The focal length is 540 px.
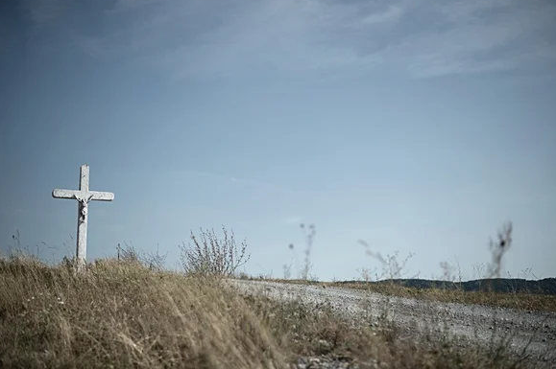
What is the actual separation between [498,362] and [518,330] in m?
5.39

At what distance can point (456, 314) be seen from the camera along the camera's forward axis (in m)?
12.6

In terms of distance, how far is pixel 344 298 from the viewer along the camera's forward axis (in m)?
13.5

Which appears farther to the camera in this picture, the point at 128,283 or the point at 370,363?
the point at 128,283

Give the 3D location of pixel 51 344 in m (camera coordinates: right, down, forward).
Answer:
(-3.54, 2.51, 8.43)

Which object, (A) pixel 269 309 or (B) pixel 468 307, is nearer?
(A) pixel 269 309

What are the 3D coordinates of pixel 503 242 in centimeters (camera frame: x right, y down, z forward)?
(275, 71, 656)

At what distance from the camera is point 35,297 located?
11254 millimetres

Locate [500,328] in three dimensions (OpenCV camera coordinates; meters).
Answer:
(4.71, 3.04, 11.39)

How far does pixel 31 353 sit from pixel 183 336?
9.15 ft

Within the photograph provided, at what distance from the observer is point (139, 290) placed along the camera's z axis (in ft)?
34.9

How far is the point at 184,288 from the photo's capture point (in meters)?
9.04

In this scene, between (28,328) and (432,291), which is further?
(432,291)

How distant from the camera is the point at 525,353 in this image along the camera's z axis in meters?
8.78

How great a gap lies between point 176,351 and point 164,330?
0.78 metres

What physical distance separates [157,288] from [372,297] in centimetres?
646

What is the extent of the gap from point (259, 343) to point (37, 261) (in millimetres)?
11510

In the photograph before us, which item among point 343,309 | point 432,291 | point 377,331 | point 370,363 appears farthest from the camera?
point 432,291

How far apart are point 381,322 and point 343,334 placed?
1.45m

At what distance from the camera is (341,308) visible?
11.5 meters

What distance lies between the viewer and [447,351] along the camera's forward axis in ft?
21.4

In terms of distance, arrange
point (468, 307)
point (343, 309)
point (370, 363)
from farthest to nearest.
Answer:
point (468, 307) > point (343, 309) > point (370, 363)

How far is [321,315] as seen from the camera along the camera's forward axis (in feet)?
30.7
